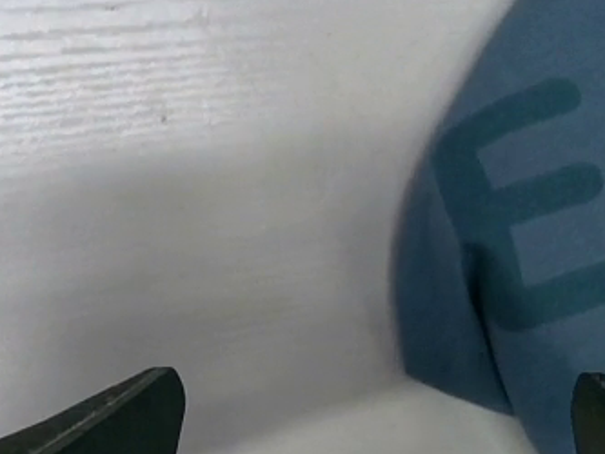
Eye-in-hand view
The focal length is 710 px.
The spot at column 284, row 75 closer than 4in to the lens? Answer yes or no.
No
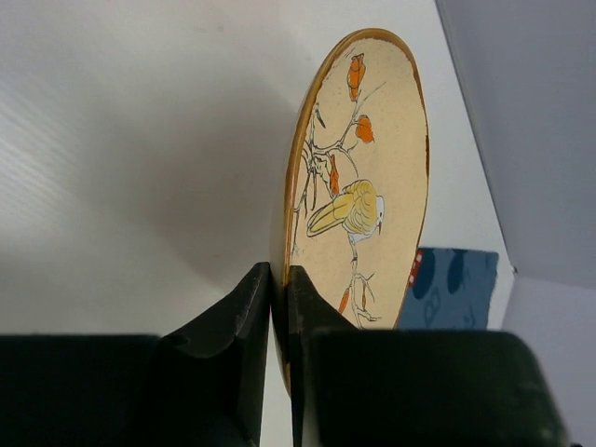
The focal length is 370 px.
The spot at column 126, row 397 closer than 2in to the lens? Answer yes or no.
Yes
